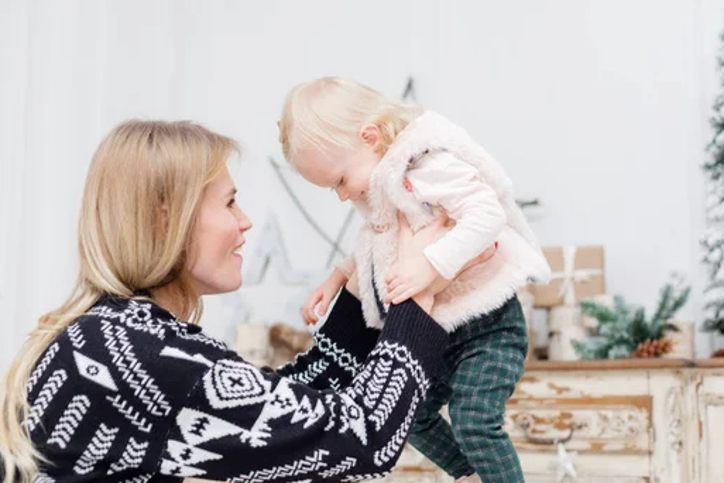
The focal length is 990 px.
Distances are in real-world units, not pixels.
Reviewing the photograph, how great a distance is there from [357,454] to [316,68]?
110 inches

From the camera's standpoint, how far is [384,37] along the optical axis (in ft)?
12.5

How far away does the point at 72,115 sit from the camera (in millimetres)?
3510

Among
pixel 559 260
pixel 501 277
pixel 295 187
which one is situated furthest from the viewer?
pixel 295 187

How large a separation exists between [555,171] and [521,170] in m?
0.12

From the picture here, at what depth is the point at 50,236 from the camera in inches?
134

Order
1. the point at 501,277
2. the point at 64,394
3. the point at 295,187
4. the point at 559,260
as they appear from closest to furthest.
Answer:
the point at 64,394, the point at 501,277, the point at 559,260, the point at 295,187

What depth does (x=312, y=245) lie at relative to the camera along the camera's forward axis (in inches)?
149

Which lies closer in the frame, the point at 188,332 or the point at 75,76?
the point at 188,332

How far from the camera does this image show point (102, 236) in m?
1.37

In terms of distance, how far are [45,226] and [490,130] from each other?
1588 mm

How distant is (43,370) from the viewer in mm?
1274

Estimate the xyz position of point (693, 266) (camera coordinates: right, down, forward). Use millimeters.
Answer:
(1069, 80, 3195)

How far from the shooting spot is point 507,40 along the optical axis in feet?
11.7

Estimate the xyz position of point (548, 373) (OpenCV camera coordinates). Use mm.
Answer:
(527, 374, 2802)

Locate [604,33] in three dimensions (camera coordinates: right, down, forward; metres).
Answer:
(0.84, -0.72, 3.44)

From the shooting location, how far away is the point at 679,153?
3271 mm

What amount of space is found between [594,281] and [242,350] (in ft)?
3.89

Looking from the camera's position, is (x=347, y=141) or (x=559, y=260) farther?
(x=559, y=260)

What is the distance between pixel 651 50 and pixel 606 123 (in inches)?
11.3

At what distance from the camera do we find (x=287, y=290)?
3.79m

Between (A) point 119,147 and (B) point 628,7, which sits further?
(B) point 628,7

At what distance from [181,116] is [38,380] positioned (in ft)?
9.54
